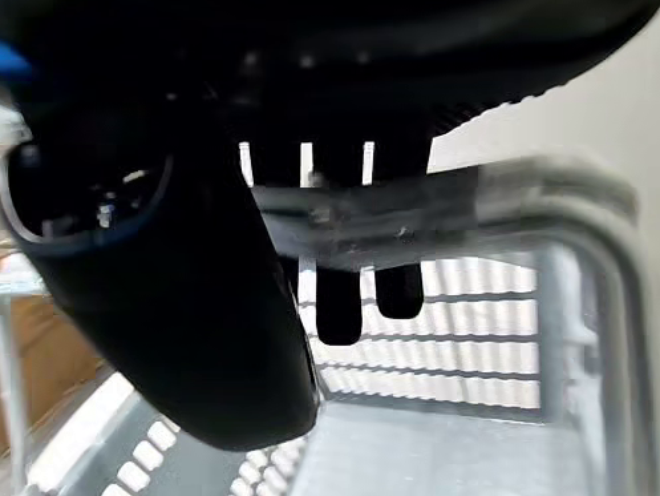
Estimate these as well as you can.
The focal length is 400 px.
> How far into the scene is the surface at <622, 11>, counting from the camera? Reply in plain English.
The photo places the surface at <622, 11> at a depth of 2 in.
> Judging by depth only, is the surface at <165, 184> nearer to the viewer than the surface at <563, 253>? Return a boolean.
true
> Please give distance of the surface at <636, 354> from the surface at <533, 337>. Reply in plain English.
Measured in 3D, the distance from the surface at <636, 354> to the surface at <533, 337> is 8 in.
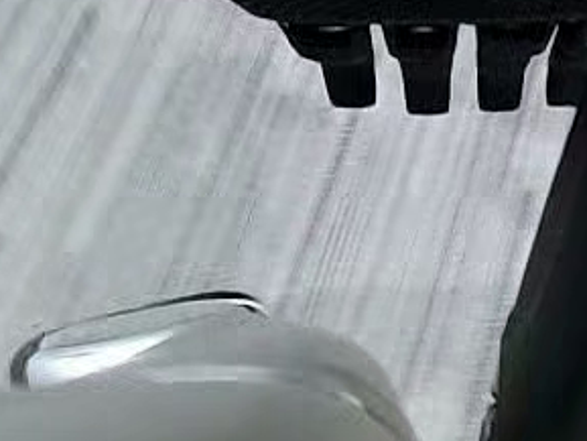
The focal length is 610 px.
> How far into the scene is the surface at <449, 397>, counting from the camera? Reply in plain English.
The photo places the surface at <449, 397> at a depth of 24 in.
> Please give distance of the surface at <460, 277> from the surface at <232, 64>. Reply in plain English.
Measured in 3D, the distance from the surface at <460, 277> to the surface at <232, 64> is 13 in.
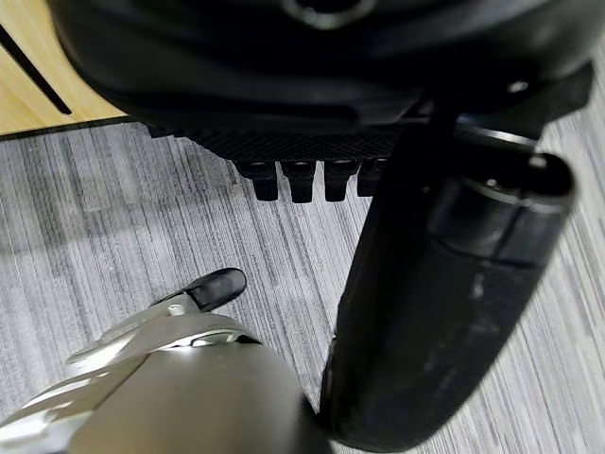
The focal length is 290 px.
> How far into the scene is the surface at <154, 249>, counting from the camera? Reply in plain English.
The photo places the surface at <154, 249> at a depth of 22 in.
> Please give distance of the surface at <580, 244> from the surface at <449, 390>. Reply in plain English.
Measured in 3D, the distance from the surface at <580, 244> to the surface at <449, 390> is 46 in.
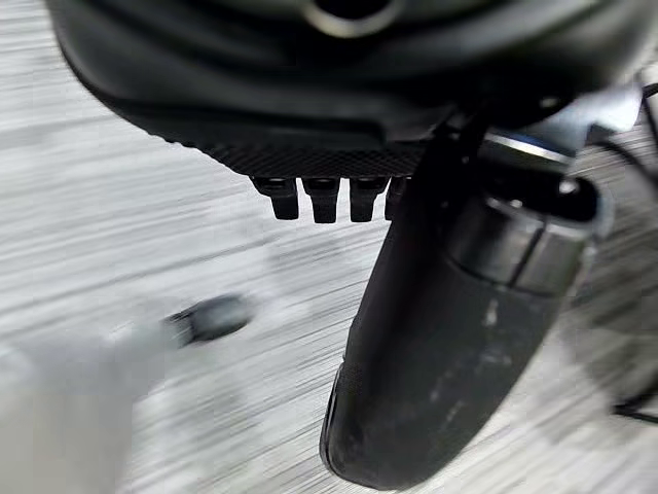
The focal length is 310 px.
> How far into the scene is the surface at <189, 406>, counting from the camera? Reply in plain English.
The photo places the surface at <189, 406> at a depth of 21 in.
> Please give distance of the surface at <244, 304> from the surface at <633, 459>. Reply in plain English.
Measured in 3D, the distance from the surface at <244, 304> to the surface at <633, 459> is 42 in.
